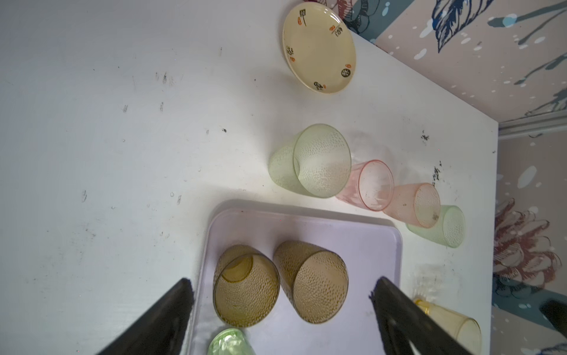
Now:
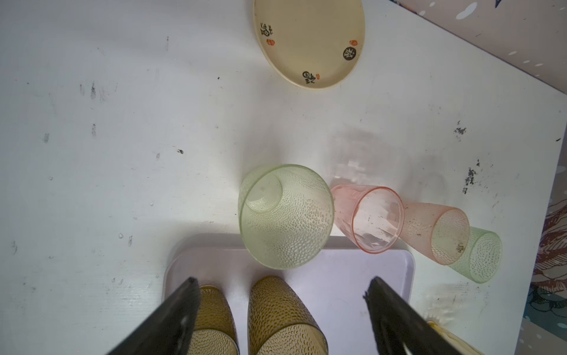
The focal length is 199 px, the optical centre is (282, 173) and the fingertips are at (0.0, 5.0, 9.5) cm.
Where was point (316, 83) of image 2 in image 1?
[324, 90]
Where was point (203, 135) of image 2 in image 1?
[241, 120]
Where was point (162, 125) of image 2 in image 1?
[212, 109]
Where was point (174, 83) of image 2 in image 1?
[223, 80]
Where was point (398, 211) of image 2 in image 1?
[389, 182]
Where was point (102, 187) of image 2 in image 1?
[161, 152]
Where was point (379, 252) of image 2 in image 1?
[377, 209]
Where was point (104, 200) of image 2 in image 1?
[162, 162]
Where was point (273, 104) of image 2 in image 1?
[293, 102]
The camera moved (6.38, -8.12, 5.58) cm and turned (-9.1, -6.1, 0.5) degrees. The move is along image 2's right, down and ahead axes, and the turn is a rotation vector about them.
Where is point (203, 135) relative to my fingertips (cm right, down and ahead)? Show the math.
Match in image 1: (241, 120)
Lens distortion: small
With the camera's turn undone = (241, 120) rotated by (9.1, 6.1, -0.5) degrees = (260, 86)
Disparity in x = 260 - 203 = 57 px
Pixels from centre = 260 - 282 = -22 px
Depth = (focal length * move right - pixels from centre * move ahead) / disparity = (199 * 6.38 - (-22) * 5.58) / 57 = (1269.62 - (-122.76)) / 57 = 1392.38 / 57 = 24.4 cm
Right of the camera ≈ -9.7 cm
Down from the camera ≈ -4.3 cm
Offset = (right, down, depth) - fingertips = (-9.7, -4.3, 24.4) - (0.0, 5.0, 9.5) = (-9.7, -9.3, 14.9) cm
If I closed now, would that point be between the fingertips? no
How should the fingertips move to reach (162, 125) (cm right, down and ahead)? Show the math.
Match in image 1: (212, 109)
Lens distortion: small
With the camera's turn undone = (212, 109) rotated by (9.1, 6.1, -0.5) degrees = (231, 75)
Disparity in x = 231 - 162 = 69 px
Pixels from centre = 231 - 282 = -51 px
Depth = (focal length * move right - pixels from centre * move ahead) / disparity = (199 * 6.38 - (-51) * 5.58) / 69 = (1269.62 - (-284.58)) / 69 = 1554.2 / 69 = 22.5 cm
Right of the camera ≈ -13.5 cm
Down from the camera ≈ -5.1 cm
Offset = (right, down, depth) - fingertips = (-13.5, -5.1, 22.5) - (0.0, 5.0, 9.5) = (-13.5, -10.1, 13.0) cm
If I closed now, would that point be between the fingertips? no
